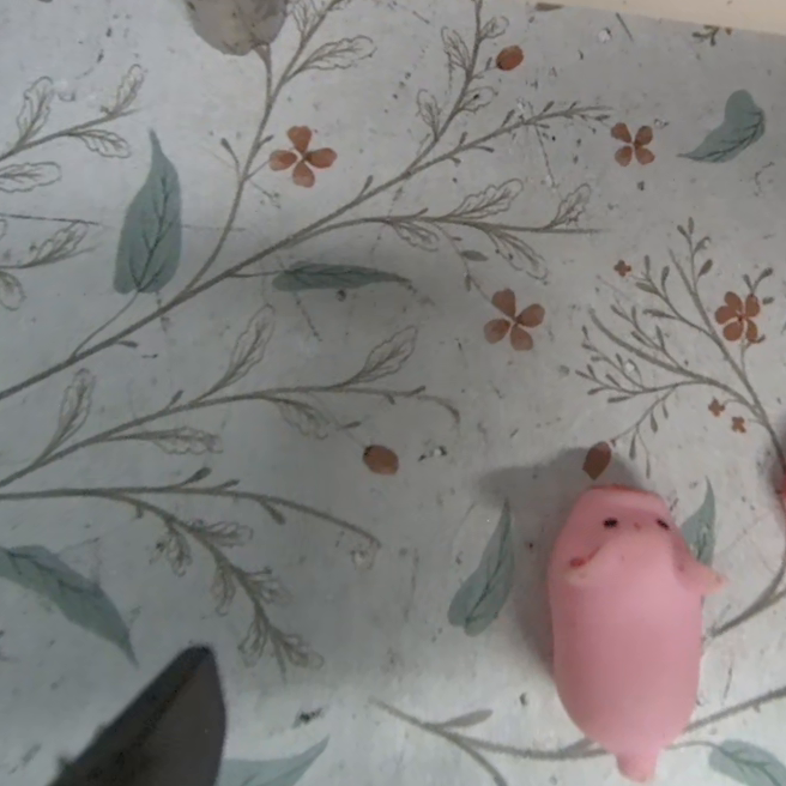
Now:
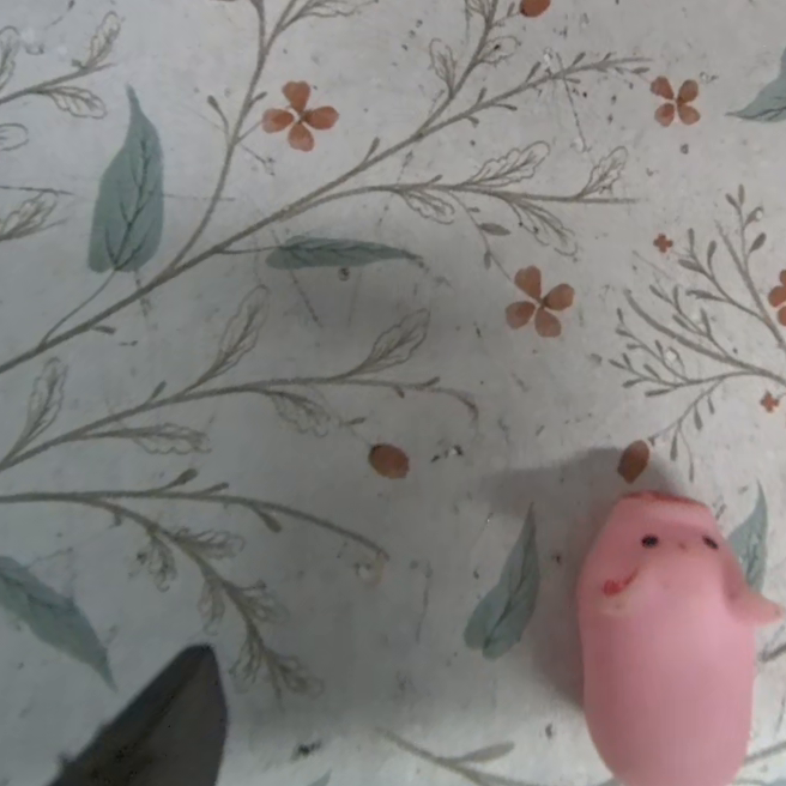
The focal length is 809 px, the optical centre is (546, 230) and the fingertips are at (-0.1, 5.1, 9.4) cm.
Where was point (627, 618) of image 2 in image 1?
[589, 588]
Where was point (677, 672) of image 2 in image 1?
[633, 637]
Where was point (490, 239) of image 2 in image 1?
[470, 264]
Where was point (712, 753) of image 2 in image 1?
[664, 708]
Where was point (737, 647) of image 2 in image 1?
[685, 614]
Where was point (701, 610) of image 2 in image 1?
[654, 581]
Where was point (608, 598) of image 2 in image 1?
[573, 570]
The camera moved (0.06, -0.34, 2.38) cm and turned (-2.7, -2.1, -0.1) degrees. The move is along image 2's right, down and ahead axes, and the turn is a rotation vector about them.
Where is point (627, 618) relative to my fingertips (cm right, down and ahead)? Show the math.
In image 1: (589, 588)
Lens distortion: small
Without the rotation = (589, 588) rotated by (2.7, 2.1, 0.1) degrees = (617, 544)
Parallax in y = 544 - 618 = -74 px
Pixels from centre = 544 - 230 = 314 px
Depth = (focal length · move down - pixels from centre · move ahead) / parallax = (809 · (-0.34) - 314 · 2.38) / (-74) = (-275.06 - 747.32) / (-74) = -1022.38 / (-74) = 13.8 cm
Right of the camera ≈ 1.4 cm
Down from the camera ≈ 6.2 cm
From the fingertips = (right, down, depth) - fingertips = (1.4, 6.2, 13.8) - (-0.1, 5.1, 9.4) = (1.5, 1.1, 4.4) cm
Between the fingers? no
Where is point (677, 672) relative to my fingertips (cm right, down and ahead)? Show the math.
In image 1: (633, 637)
Lens distortion: small
Without the rotation = (633, 637) rotated by (2.7, 2.1, 0.1) degrees = (660, 592)
Parallax in y = 592 - 672 = -80 px
Pixels from centre = 592 - 230 = 362 px
Depth = (focal length · move down - pixels from centre · move ahead) / parallax = (809 · (-0.34) - 362 · 2.38) / (-80) = (-275.06 - 861.56) / (-80) = -1136.62 / (-80) = 14.2 cm
Right of the camera ≈ 2.3 cm
Down from the camera ≈ 7.3 cm
From the fingertips = (right, down, depth) - fingertips = (2.3, 7.3, 14.2) - (-0.1, 5.1, 9.4) = (2.4, 2.2, 4.8) cm
Between the fingers? no
